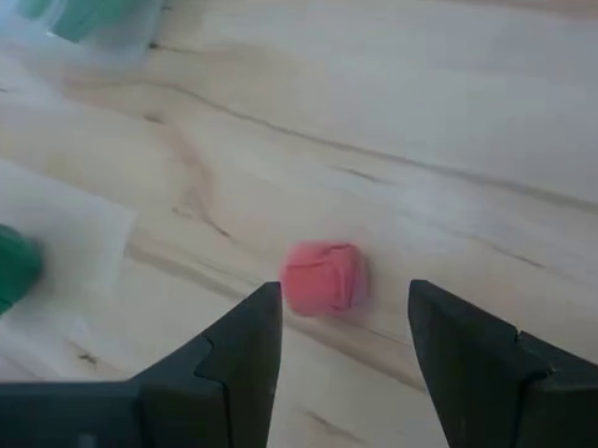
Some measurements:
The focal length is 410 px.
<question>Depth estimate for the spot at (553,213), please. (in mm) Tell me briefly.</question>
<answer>Looks like 122mm.</answer>
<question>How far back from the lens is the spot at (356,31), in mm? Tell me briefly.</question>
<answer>Somewhere near 159mm.</answer>
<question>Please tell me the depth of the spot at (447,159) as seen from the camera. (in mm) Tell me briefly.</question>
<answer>The spot at (447,159) sits about 138mm away.</answer>
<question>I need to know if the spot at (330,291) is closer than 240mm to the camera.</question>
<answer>yes</answer>
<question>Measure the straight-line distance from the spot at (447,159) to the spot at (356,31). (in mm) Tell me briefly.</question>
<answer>Around 65mm, point to point.</answer>
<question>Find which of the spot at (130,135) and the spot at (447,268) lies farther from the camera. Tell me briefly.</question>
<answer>The spot at (130,135) is the more distant one.</answer>
